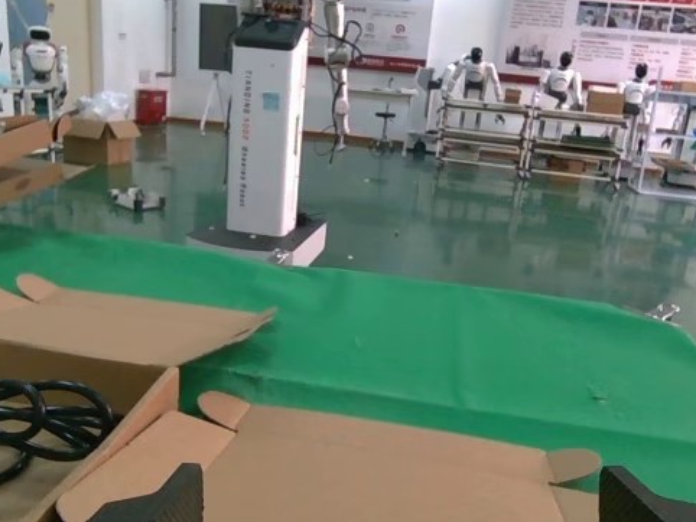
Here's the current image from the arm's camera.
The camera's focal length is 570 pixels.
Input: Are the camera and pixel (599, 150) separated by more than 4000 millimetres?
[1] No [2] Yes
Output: 2
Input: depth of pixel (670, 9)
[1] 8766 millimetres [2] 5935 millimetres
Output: 2
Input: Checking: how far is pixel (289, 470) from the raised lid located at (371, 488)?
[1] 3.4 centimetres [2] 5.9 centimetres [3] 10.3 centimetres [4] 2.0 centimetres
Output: 2
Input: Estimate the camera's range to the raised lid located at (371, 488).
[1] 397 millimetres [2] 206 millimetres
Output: 1
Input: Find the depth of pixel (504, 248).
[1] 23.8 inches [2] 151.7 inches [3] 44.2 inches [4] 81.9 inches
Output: 2
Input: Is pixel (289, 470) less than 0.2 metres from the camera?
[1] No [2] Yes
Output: 1
